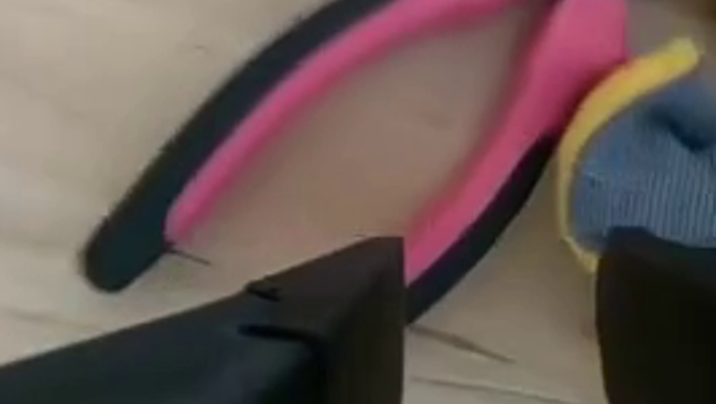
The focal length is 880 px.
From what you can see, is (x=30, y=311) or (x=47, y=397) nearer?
(x=47, y=397)

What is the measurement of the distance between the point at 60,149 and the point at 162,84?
2.4 cm

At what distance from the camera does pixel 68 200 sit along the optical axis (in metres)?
0.176

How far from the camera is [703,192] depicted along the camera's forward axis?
0.152 metres

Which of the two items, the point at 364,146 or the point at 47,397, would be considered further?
the point at 364,146

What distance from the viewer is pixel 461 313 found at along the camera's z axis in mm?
182

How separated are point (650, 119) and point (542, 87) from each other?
0.021m

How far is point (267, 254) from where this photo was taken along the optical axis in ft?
0.587

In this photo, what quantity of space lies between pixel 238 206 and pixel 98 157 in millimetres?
29

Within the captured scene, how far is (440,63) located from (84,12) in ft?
0.236

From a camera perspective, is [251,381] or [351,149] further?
[351,149]

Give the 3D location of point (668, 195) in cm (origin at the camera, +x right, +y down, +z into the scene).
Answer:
(5.6, -0.1, 15.4)

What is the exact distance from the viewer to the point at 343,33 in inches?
6.25

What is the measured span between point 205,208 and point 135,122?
0.99 inches

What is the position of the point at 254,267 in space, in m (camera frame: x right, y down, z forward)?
(-0.021, 0.013, 0.179)

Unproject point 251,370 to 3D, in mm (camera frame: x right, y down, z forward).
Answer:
(-7, 11, 59)

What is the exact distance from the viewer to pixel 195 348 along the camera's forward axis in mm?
65

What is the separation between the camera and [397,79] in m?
0.178

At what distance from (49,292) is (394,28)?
0.280 feet

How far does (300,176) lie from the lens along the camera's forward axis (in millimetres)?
178

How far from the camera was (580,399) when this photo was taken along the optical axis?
0.608 feet
